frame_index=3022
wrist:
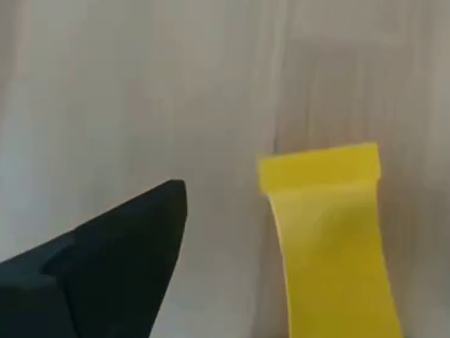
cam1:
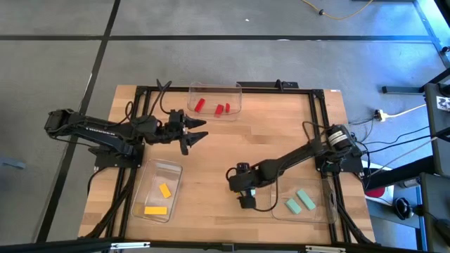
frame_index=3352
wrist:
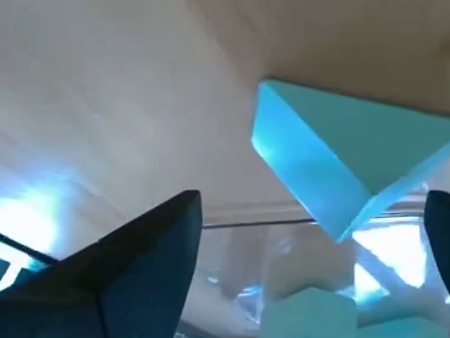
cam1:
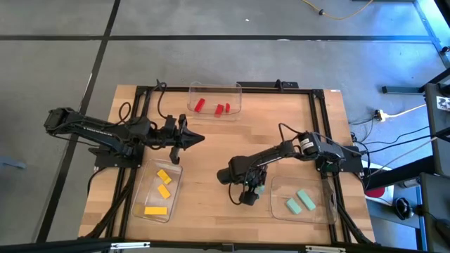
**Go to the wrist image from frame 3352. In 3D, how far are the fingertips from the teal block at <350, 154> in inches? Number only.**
0.9

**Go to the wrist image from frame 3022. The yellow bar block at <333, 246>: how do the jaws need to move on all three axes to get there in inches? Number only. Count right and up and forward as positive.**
+0.2, -0.5, +0.0

